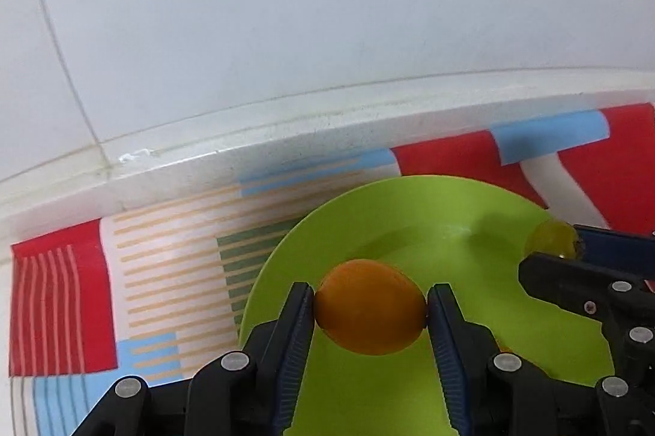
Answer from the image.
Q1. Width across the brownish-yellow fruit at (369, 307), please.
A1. 0.035 m

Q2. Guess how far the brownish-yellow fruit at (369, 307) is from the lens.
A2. 0.106 m

